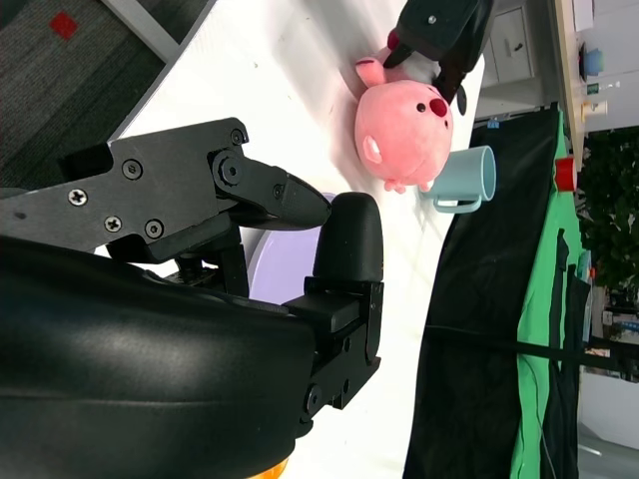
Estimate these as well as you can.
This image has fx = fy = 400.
farther from viewpoint the surface at (526, 199) vs the surface at (560, 85): surface at (560, 85)
the surface at (221, 40) camera range (centimetres): 31.4
the surface at (606, 275) z-depth (centimetres): 315.2
the surface at (450, 17) range from camera (centimetres): 32.9
more distant of the surface at (501, 285) / the surface at (542, 26): surface at (542, 26)
Euclidean the surface at (221, 40)–the surface at (501, 285) (centimetres): 94.9
3D dist the surface at (526, 199) to the surface at (606, 275) (centimetres): 274.9
3D dist the surface at (450, 17) to the surface at (560, 85) (centimetres): 195.7
